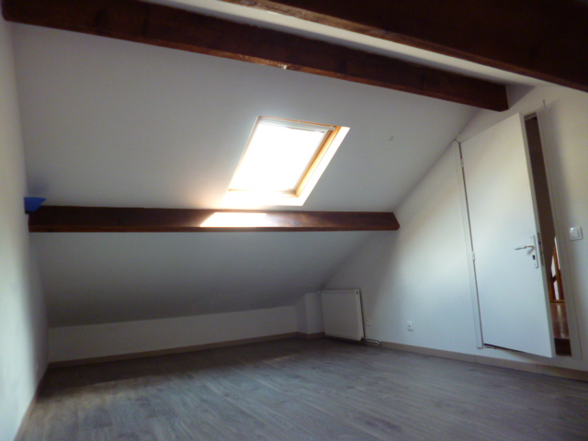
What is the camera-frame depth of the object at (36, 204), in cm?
271.8
